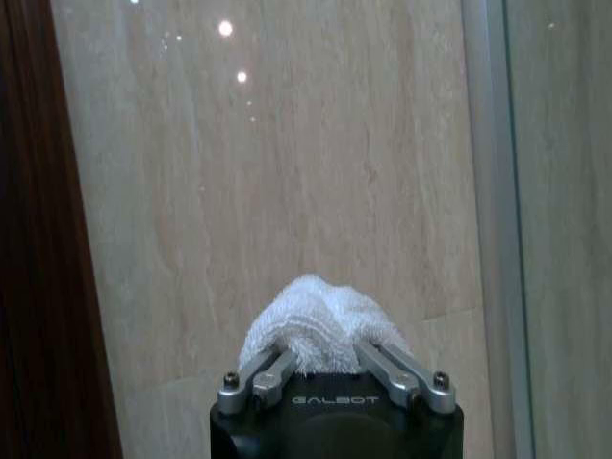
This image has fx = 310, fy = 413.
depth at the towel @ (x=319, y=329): 15 cm.
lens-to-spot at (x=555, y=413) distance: 44 cm.
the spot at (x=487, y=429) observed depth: 42 cm.
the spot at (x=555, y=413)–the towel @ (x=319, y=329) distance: 48 cm.
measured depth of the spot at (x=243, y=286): 39 cm.
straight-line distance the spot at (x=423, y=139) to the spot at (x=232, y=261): 27 cm.
